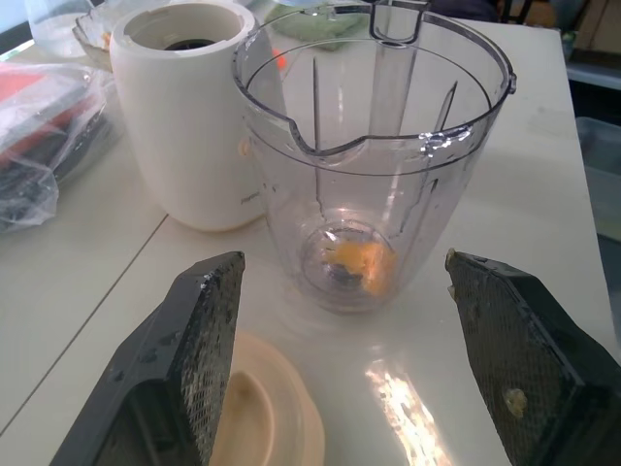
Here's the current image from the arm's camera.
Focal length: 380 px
Which object has the greater depth, the point at (285, 420) or the point at (203, 243)?
1. the point at (285, 420)
2. the point at (203, 243)
=> 2.
Which object has the greater depth, the point at (82, 147) or the point at (404, 434)?
1. the point at (404, 434)
2. the point at (82, 147)
=> 2.
Which object has the greater depth, the point at (246, 420) or the point at (540, 118)?
1. the point at (540, 118)
2. the point at (246, 420)
=> 1.
Say the depth of the point at (47, 359).
1. 49.2 centimeters
2. 27.0 centimeters
=> 2.
Next, the distance between the point at (285, 420) and the point at (203, 243).
1. 8.4 centimeters
2. 17.1 centimeters
=> 2.
Please give distance of the point at (540, 118) from the point at (404, 434).
1. 9.9 centimeters
2. 20.2 centimeters
3. 40.9 centimeters
=> 3.
Estimate how far the point at (246, 420) lies from the point at (82, 147) in the physical scene.
1. 31.2 centimeters
2. 44.7 centimeters
=> 1.
